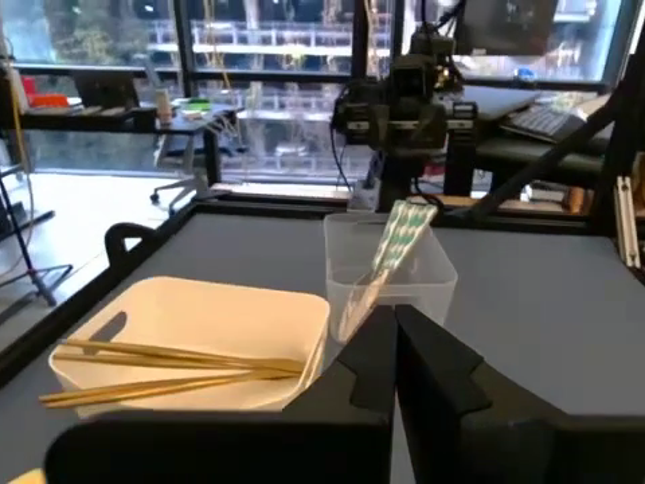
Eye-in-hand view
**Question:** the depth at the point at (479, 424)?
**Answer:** 5.3 cm.

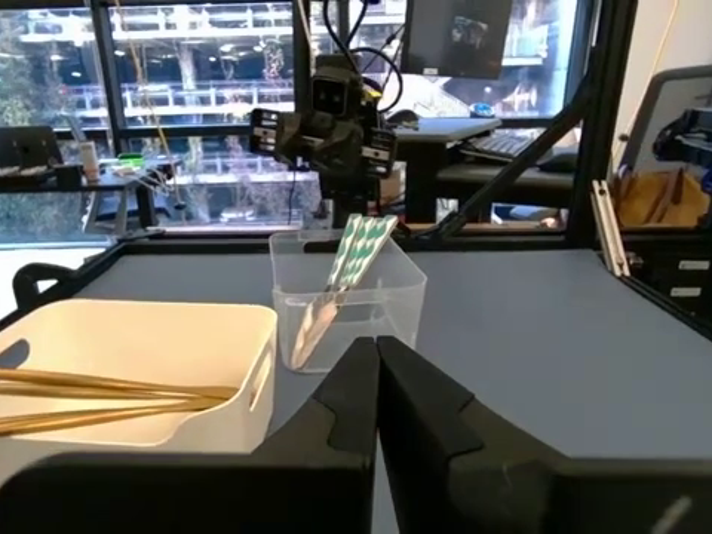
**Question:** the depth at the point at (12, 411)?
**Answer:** 28.1 cm.

